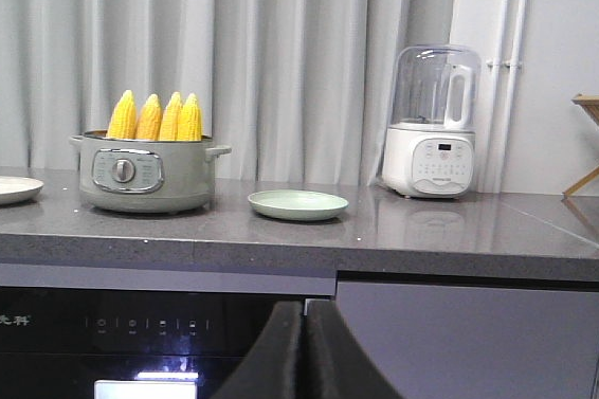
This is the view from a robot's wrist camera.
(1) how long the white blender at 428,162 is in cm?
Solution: Along its longest axis, the white blender at 428,162 measures 36 centimeters.
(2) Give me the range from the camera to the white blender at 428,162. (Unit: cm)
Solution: The estimated depth of the white blender at 428,162 from the camera is 123 centimeters.
